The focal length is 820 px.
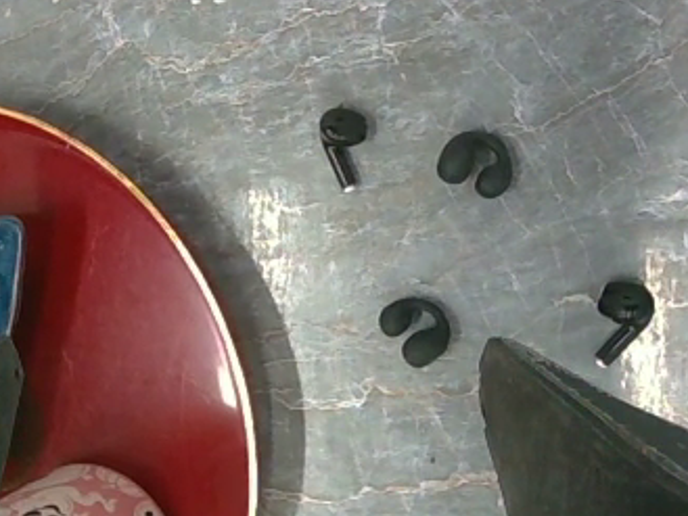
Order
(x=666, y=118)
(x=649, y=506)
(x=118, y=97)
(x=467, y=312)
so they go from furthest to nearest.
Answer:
(x=118, y=97)
(x=467, y=312)
(x=666, y=118)
(x=649, y=506)

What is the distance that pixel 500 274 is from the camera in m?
0.310

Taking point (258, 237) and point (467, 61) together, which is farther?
point (258, 237)

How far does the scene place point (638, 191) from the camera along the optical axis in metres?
0.296

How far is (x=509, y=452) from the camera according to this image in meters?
0.137

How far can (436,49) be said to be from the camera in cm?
30.9

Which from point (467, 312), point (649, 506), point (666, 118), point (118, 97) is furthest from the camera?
point (118, 97)

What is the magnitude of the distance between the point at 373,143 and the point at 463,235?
49mm

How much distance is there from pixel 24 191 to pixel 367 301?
0.538 feet

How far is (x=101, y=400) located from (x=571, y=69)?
0.237 metres

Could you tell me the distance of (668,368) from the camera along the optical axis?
29.9 cm

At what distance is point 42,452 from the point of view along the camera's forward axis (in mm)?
369

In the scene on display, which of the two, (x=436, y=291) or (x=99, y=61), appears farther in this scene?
(x=99, y=61)

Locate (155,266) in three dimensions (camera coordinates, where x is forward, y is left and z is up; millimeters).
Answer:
(342, 80, -3)

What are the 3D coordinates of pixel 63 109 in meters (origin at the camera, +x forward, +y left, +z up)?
(0.353, 0.125, 0.066)

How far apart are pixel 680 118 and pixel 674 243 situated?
0.141 feet

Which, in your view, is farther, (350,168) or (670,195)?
(350,168)

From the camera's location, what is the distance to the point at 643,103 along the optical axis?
29.2 cm

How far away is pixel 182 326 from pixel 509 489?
22.7 centimetres

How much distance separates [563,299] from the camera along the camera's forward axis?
0.306 meters

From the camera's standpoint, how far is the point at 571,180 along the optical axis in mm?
301

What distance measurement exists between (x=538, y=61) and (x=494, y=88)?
0.058ft

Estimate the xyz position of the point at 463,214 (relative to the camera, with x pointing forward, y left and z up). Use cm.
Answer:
(31.2, -4.4, 1.7)
